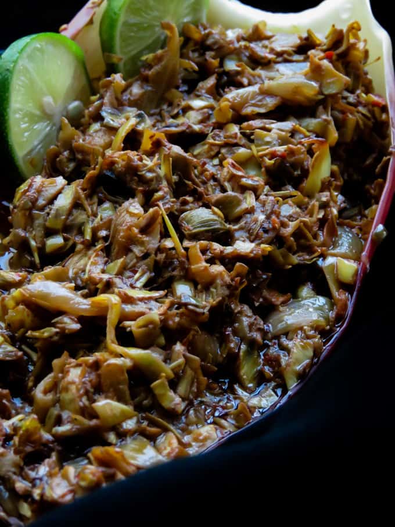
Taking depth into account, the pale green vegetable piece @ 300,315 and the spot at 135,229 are 56 mm apart.
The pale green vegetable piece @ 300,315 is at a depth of 286 mm.
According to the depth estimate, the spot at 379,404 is 229 mm from the camera.
